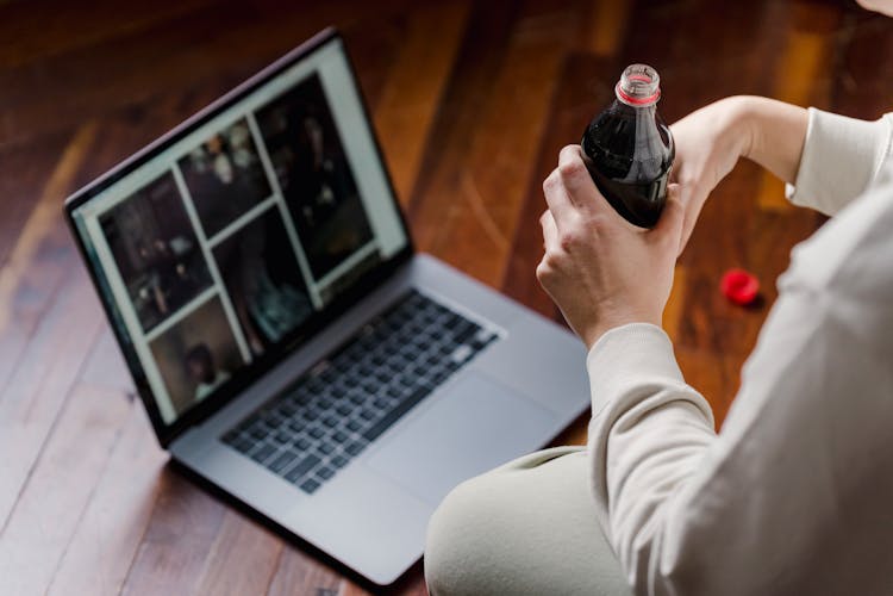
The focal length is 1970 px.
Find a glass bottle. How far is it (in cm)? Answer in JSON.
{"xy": [631, 148], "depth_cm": 129.2}
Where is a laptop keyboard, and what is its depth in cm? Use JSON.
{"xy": [358, 390], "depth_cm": 160.2}
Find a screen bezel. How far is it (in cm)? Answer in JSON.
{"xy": [314, 321], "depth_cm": 164.7}
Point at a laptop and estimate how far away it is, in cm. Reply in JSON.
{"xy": [313, 321], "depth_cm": 164.6}
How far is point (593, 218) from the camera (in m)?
1.29
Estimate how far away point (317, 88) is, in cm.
160.3
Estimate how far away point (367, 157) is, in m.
1.65
